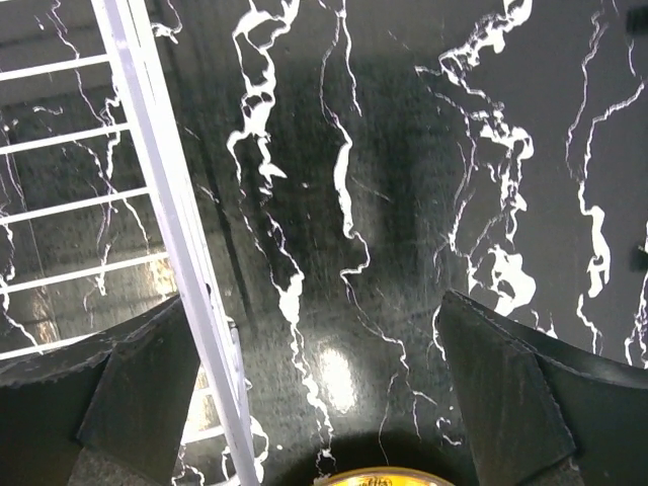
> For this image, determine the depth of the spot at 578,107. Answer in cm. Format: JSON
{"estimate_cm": 21.1}
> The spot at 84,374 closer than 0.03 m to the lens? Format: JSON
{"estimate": false}
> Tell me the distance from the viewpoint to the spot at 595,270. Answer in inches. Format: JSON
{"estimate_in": 9.0}
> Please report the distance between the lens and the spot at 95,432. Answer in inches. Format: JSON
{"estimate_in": 3.0}
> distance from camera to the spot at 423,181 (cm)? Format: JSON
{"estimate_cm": 21.1}
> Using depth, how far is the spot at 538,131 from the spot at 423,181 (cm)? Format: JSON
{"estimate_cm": 6.8}
